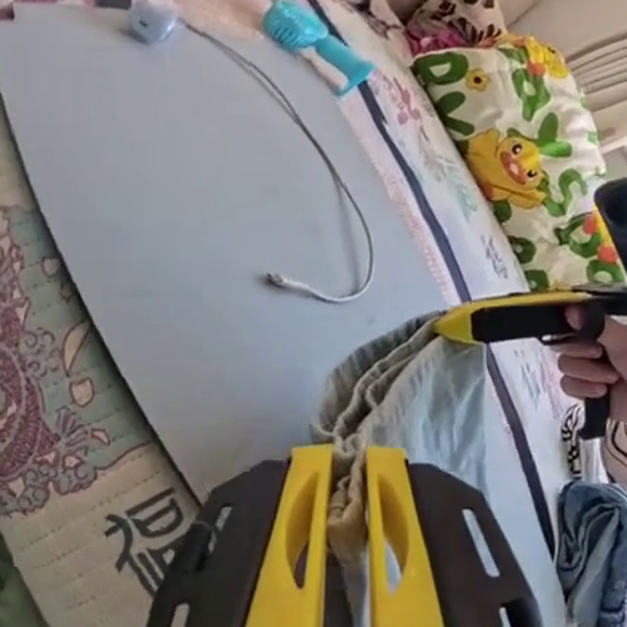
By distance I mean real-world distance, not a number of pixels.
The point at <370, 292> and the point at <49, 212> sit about 30.7 centimetres from each other.
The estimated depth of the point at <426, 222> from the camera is 67.1 centimetres.
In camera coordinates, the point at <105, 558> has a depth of 18.9 centimetres.
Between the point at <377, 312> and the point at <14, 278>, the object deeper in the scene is the point at <377, 312>.
